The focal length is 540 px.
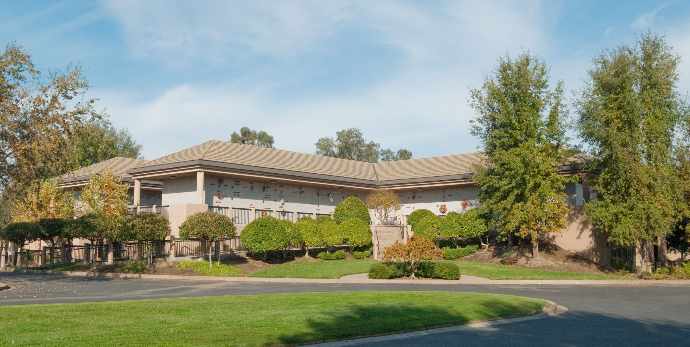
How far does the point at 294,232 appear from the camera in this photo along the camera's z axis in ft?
95.0

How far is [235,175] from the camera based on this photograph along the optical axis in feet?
106

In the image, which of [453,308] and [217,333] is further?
[453,308]

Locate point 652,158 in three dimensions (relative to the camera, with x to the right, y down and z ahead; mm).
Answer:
(14777, -703, 25859)

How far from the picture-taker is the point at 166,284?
69.1 feet

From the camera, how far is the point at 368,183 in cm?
3881

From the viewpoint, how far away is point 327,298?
1436 centimetres

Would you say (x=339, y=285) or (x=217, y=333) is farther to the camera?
(x=339, y=285)

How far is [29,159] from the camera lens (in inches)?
859

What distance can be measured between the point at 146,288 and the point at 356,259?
14703mm

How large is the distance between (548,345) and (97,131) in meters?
22.2

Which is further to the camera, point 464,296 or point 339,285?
point 339,285

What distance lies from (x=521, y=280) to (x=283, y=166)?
1756cm

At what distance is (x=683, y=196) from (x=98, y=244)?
30.0 m

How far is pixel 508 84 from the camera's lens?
28359 millimetres

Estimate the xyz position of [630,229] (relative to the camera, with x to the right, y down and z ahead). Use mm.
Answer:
(12995, 2563, 24500)

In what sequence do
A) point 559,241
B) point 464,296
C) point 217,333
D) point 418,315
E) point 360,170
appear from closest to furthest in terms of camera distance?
point 217,333 → point 418,315 → point 464,296 → point 559,241 → point 360,170

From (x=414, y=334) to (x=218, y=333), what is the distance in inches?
144

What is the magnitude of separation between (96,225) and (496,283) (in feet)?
61.4

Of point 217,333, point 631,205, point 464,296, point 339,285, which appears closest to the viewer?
point 217,333

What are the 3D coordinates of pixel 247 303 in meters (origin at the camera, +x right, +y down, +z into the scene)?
(-2.37, 3.17, 13.12)

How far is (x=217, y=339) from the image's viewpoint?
28.7 ft

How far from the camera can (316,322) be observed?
1076 cm
